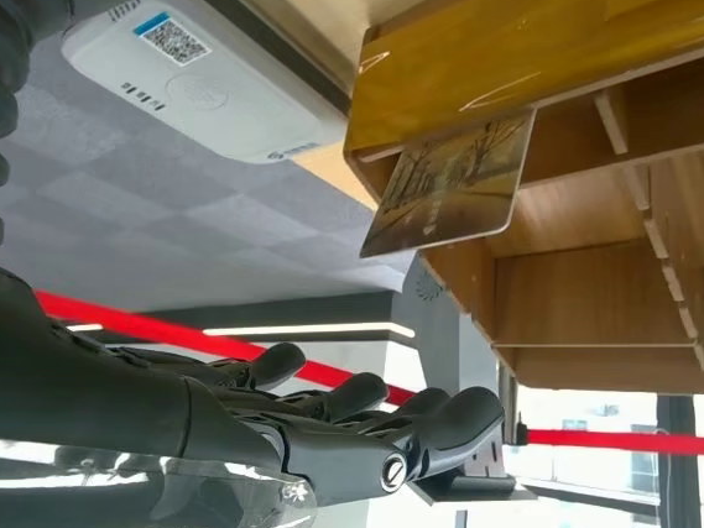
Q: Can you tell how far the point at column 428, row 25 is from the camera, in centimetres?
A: 21.4
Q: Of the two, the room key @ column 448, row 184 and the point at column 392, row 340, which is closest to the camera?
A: room key @ column 448, row 184
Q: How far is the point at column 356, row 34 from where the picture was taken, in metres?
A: 0.248
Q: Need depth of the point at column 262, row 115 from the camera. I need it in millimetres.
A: 271
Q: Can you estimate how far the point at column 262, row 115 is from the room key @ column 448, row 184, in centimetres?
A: 13.5
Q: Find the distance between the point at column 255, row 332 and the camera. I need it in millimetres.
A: 4201
